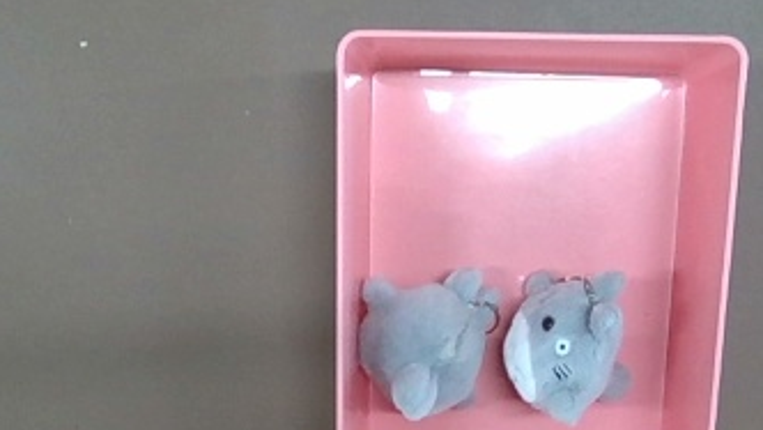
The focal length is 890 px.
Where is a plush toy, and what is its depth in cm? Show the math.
Position in the image: (566, 332)
Opposite edges: (566, 279), (566, 421)
Size in pixels = 421 − 279 = 142 px
True size ≈ 9.4 cm
Distance = focal length × true size / size in pixels = 890 × 9.4 / 142 = 58.9 cm
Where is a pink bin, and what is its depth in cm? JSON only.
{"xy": [509, 155], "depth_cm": 62.6}
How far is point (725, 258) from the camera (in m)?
0.541
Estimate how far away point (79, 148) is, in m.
0.637
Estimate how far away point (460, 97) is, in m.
0.618
